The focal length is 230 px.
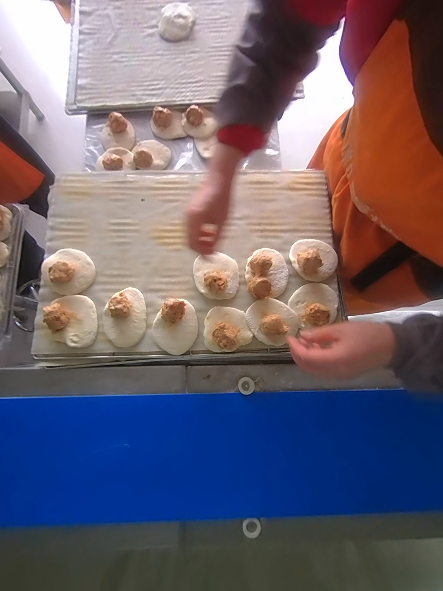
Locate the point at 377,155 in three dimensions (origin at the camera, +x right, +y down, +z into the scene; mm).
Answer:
(154, -139, 233)

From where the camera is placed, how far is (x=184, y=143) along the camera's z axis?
0.596 m

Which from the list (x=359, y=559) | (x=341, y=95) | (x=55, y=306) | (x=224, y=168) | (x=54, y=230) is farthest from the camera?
(x=341, y=95)

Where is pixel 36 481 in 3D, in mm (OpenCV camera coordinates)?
(-309, 311, 393)

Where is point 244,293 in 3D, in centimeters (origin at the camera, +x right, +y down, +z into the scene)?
(4.5, -0.5, 46.7)

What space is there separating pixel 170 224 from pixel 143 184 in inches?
4.39

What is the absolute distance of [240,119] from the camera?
341mm

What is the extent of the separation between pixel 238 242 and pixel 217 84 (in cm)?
45.3

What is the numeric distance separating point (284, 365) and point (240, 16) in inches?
36.53

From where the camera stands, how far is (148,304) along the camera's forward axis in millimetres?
460

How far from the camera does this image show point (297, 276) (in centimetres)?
47.7

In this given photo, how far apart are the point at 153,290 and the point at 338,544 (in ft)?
5.578

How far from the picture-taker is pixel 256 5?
11.52 inches

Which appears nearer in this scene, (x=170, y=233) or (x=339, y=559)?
(x=170, y=233)

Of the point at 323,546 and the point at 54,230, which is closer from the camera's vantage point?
the point at 54,230

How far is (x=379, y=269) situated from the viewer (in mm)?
434

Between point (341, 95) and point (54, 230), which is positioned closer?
point (54, 230)

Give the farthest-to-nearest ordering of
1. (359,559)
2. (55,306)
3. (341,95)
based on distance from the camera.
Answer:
(341,95), (359,559), (55,306)

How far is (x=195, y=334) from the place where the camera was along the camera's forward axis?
44.2cm

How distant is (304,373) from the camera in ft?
1.478

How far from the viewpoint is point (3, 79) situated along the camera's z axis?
1.292m

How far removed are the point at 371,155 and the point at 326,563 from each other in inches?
71.26

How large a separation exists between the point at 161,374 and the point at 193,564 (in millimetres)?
1424
